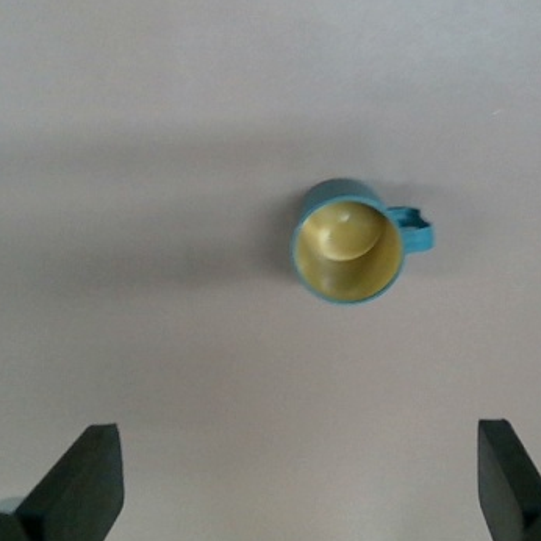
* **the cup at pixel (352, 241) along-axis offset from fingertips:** 34.1 centimetres
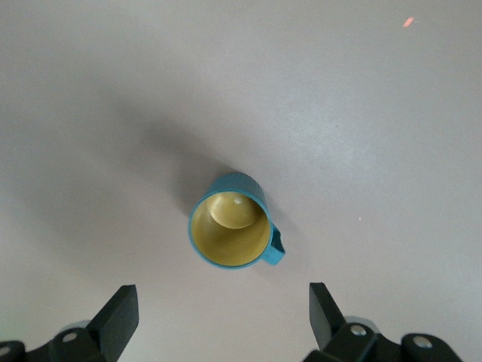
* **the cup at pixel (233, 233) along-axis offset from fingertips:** 16.8 centimetres
